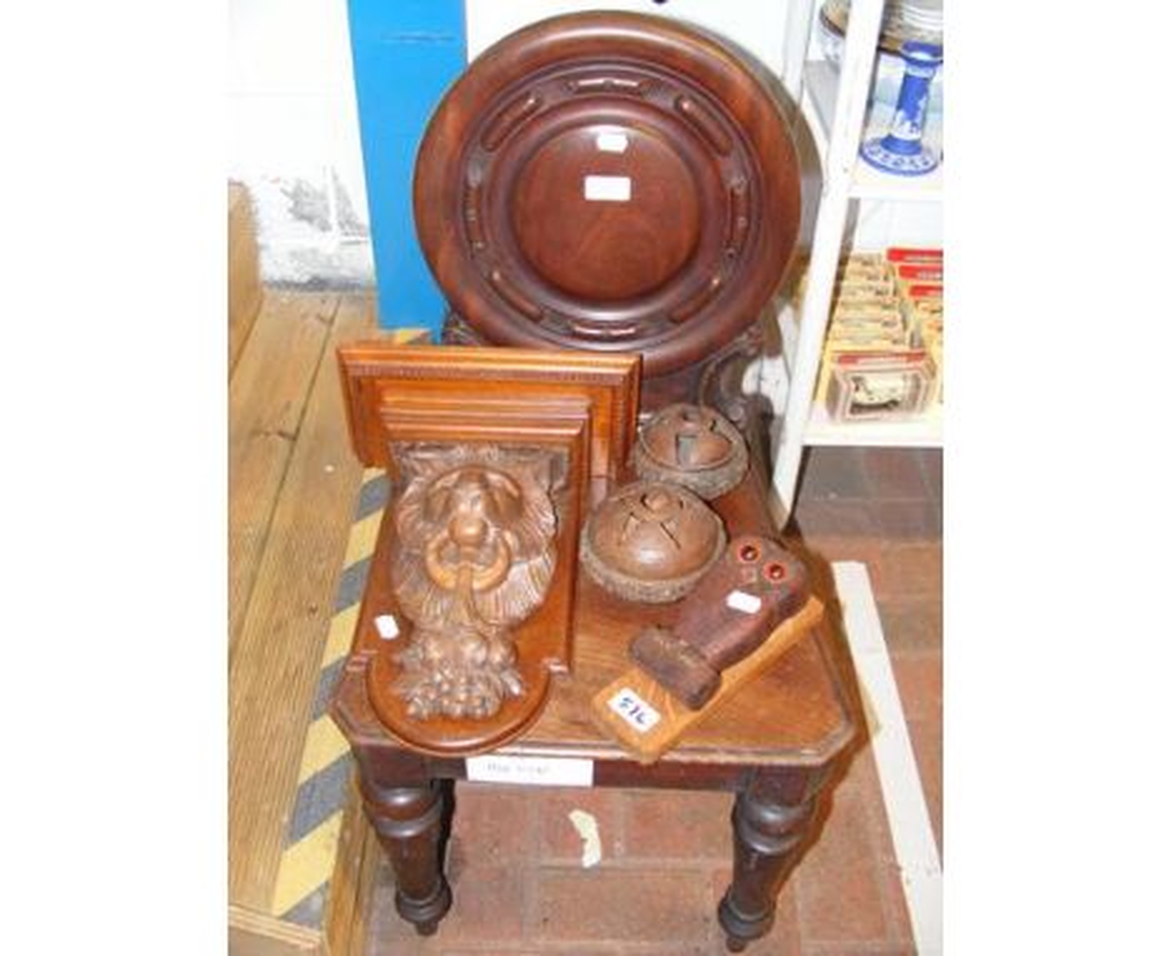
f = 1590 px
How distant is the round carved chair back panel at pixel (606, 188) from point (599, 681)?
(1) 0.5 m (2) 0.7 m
1
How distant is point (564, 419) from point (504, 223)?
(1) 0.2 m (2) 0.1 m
1
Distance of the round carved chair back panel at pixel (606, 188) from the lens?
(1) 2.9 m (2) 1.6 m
2
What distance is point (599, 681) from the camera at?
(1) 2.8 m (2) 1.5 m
2
